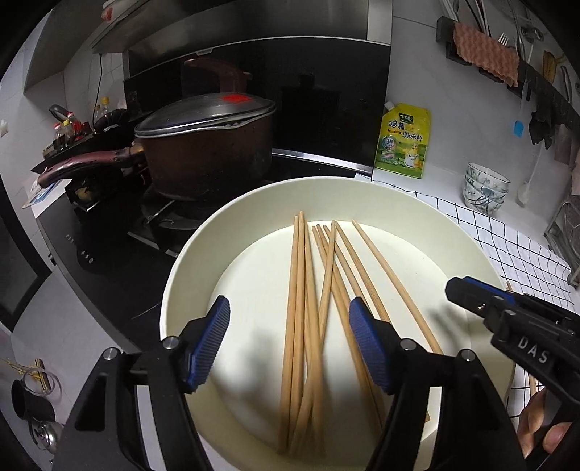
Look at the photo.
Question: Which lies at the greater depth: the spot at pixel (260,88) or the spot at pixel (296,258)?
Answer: The spot at pixel (260,88) is the more distant one.

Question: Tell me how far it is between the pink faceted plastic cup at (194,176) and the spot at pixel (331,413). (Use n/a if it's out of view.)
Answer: n/a

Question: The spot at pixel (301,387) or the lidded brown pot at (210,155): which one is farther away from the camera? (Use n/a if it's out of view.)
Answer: The lidded brown pot at (210,155) is the more distant one.

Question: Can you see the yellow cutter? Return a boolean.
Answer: false

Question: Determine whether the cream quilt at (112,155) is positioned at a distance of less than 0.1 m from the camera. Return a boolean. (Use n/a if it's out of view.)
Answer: n/a

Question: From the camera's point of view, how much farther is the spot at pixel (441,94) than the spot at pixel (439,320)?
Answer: Close to 0.162 m.

